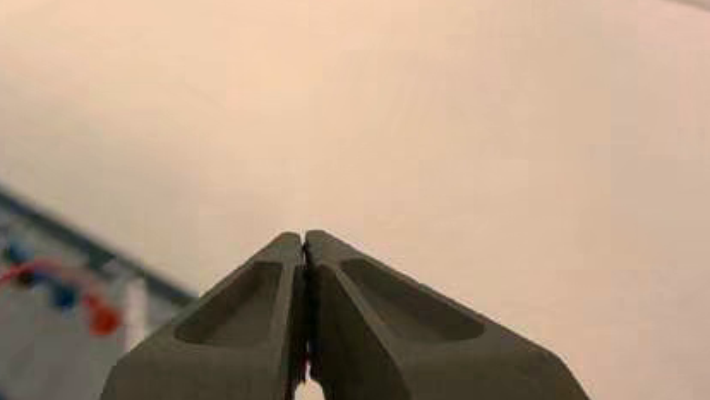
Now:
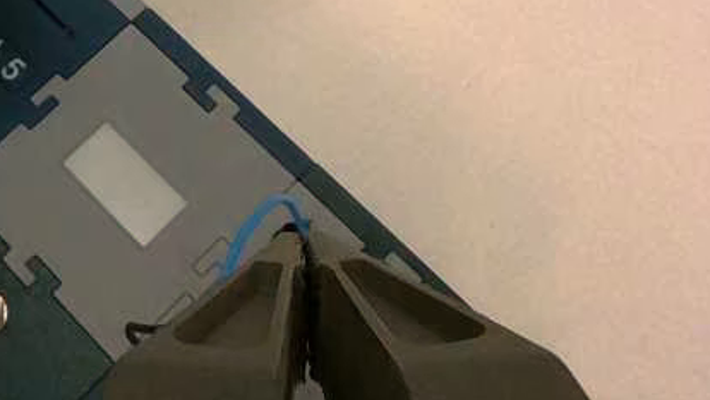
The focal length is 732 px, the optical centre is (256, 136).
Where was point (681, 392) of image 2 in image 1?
hidden
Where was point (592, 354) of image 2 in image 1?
hidden
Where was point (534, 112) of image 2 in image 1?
[251, 155]
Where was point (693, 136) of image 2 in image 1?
[376, 144]
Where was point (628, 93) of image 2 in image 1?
[321, 125]
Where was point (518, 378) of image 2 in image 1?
on the gripper
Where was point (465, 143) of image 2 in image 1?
[201, 191]
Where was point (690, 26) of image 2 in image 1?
[357, 67]
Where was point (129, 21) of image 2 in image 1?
out of view
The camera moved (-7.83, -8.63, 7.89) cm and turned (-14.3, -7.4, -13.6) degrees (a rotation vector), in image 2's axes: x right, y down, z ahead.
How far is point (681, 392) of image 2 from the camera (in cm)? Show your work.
Same point in image 1: hidden, so can't triangulate
Depth by eye ≈ 34.5 cm
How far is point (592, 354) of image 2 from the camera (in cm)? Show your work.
Same point in image 1: hidden, so can't triangulate
Depth by eye ≈ 35.1 cm
